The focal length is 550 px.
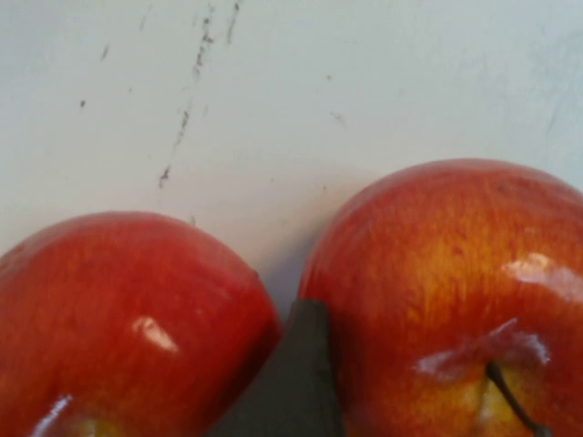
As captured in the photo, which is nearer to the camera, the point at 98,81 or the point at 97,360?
the point at 97,360

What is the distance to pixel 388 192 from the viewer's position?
0.378ft

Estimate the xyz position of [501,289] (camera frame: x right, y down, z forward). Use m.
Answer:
(0.038, 0.012, 0.100)

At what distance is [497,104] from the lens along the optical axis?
0.507 feet

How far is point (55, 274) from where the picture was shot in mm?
108

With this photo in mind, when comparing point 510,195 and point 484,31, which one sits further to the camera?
point 484,31

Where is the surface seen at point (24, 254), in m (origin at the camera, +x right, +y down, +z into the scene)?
(-0.054, 0.006, 0.115)

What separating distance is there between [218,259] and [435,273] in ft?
0.15

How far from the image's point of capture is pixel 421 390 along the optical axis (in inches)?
4.02

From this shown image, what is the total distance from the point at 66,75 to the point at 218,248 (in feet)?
0.23

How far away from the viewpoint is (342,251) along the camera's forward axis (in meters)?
0.11

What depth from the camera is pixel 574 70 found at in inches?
5.99

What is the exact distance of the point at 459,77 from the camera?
5.99 inches

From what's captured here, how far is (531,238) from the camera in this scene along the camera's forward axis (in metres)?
0.10

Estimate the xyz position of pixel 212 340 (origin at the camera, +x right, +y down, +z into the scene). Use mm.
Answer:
(-15, 23, 109)

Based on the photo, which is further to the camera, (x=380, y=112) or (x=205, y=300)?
(x=380, y=112)

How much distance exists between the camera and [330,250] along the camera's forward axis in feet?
0.38

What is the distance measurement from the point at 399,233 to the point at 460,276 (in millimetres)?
14

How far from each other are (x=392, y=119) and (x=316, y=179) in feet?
0.09

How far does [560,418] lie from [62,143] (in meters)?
0.14

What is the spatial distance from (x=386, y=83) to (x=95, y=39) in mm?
80
